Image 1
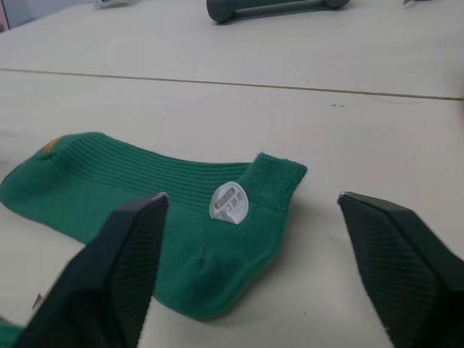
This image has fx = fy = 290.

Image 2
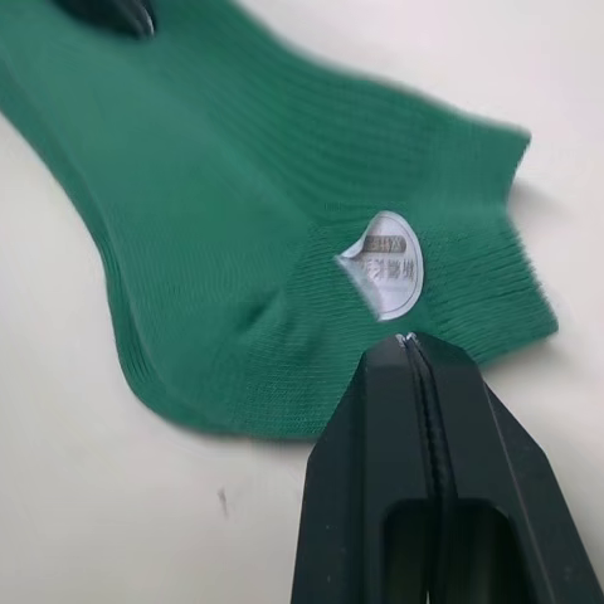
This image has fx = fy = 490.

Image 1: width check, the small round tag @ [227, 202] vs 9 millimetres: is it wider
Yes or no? Yes
